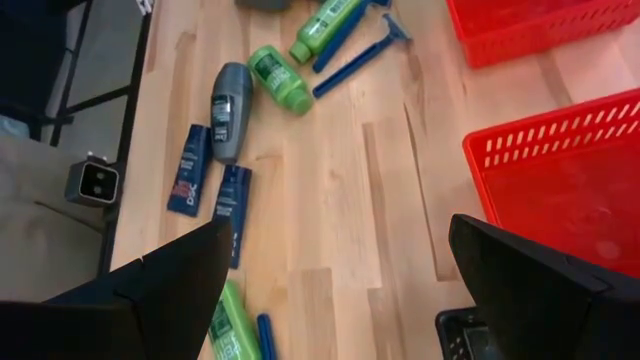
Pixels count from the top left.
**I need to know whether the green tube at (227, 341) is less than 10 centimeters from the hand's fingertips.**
No

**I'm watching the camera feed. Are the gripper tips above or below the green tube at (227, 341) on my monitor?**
Above

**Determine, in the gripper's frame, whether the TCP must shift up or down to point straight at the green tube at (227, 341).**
Down

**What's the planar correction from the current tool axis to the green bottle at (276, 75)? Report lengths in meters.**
Left by 0.06 meters, then up by 0.04 meters

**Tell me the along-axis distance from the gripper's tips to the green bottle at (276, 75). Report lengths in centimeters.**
Approximately 27 centimeters

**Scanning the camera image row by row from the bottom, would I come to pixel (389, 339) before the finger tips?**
Yes

